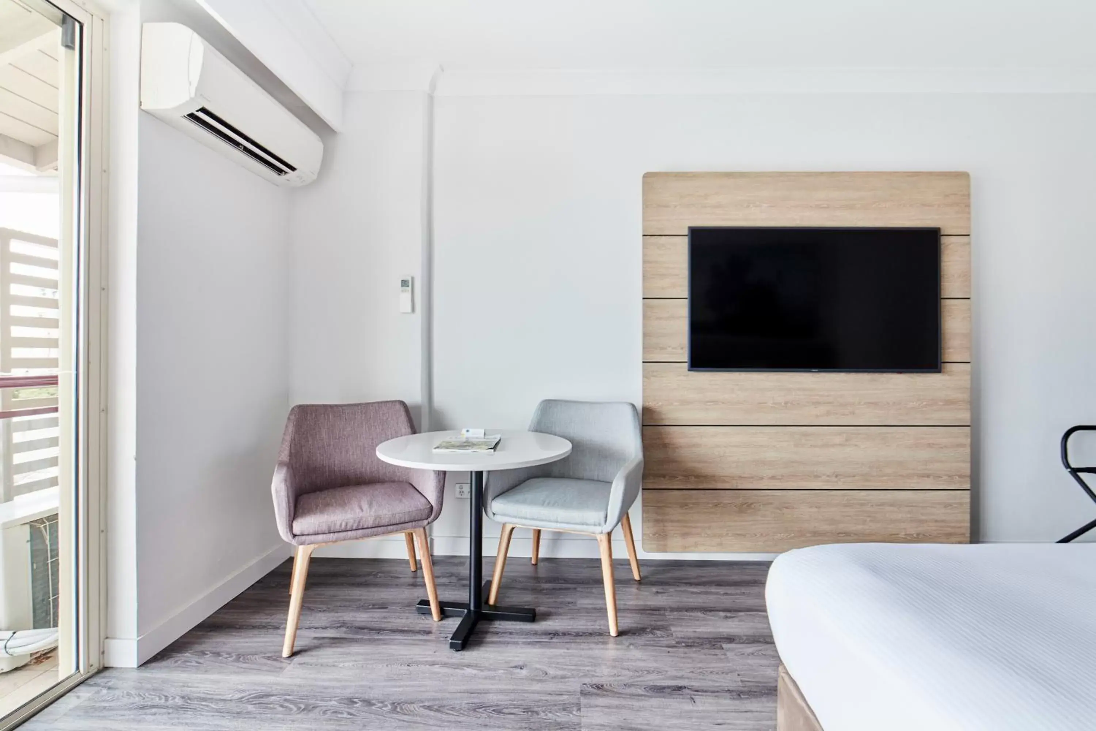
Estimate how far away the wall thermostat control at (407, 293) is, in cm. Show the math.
Endpoints: (406, 276), (406, 314)
Physical span: about 19.0 cm
Span in the image = 314 - 276 = 38 px
Focal length: about 510 px
Depth = focal length * physical span / span in the image = 510 * 19.0 / 38 = 255.0 cm
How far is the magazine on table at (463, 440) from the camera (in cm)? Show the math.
Endpoints: (438, 442), (500, 442)
Physical span: about 24.6 cm
Span in the image = 500 - 438 = 62 px
Depth = focal length * physical span / span in the image = 510 * 24.6 / 62 = 202.4 cm
